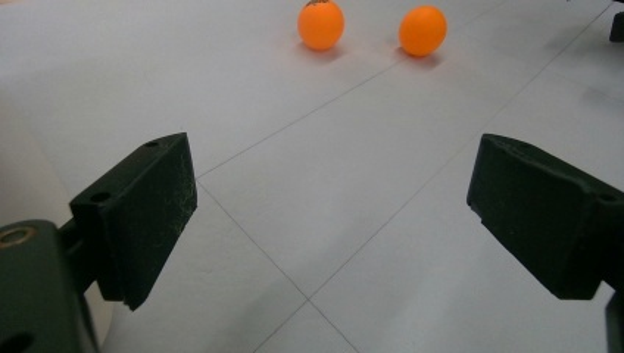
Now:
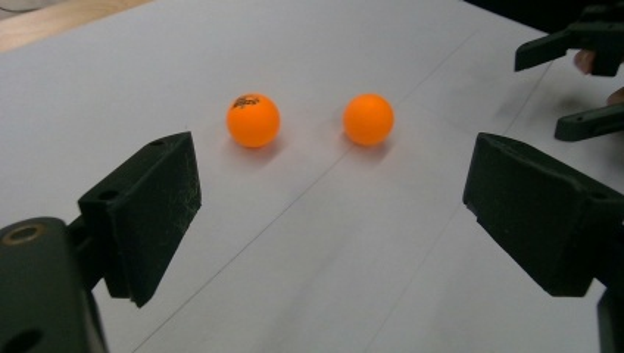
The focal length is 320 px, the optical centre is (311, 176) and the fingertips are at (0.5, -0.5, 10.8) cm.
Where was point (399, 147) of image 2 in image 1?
[448, 63]
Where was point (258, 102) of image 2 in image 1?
[327, 1]
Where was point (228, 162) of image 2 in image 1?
[294, 62]
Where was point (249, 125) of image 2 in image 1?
[316, 26]
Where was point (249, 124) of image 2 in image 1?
[317, 25]
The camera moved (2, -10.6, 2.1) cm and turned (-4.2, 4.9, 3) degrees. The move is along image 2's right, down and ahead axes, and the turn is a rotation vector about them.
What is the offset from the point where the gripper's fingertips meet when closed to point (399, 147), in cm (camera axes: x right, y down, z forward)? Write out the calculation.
Same point in image 1: (448, 63)
Lens distortion: small
Corrected for the turn = (448, 63) rotated by (4.2, -4.9, -3) degrees = (414, 34)
Shift in y = 34 - 147 = -113 px
Pixels from centre = 34 - 176 = -142 px
Depth = (focal length * move down - pixels from centre * move ahead) / shift = (320 * (-10.6) - (-142) * 2.1) / (-113) = (-3392 - (-298.2)) / (-113) = -3093.8 / (-113) = 27.4 cm
Right of the camera = (x - centre x) * depth / focal length = (399 - 311) * 27.4 / 320 = 7.5 cm
Down from the camera = (y - centre y) * depth / focal length = (147 - 176) * 27.4 / 320 = -2.5 cm
From the fingertips = (right, down, depth) - fingertips = (7.5, -2.5, 27.4) - (0.5, -0.5, 10.8) = (7.0, -2.0, 16.6) cm
Between the fingers? no
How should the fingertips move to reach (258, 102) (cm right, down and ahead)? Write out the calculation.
Same point in image 1: (327, 1)
Lens distortion: small
Corrected for the turn = (327, 1) rotated by (4.2, -4.9, -3) degrees = (289, -31)
Shift in y = -31 - 102 = -133 px
Pixels from centre = -31 - 176 = -207 px
Depth = (focal length * move down - pixels from centre * move ahead) / shift = (320 * (-10.6) - (-207) * 2.1) / (-133) = (-3392 - (-434.7)) / (-133) = -2957.3 / (-133) = 22.2 cm
Right of the camera = (x - centre x) * depth / focal length = (258 - 311) * 22.2 / 320 = -3.7 cm
Down from the camera = (y - centre y) * depth / focal length = (102 - 176) * 22.2 / 320 = -5.1 cm
From the fingertips = (right, down, depth) - fingertips = (-3.7, -5.1, 22.2) - (0.5, -0.5, 10.8) = (-4.2, -4.6, 11.4) cm
Between the fingers? no
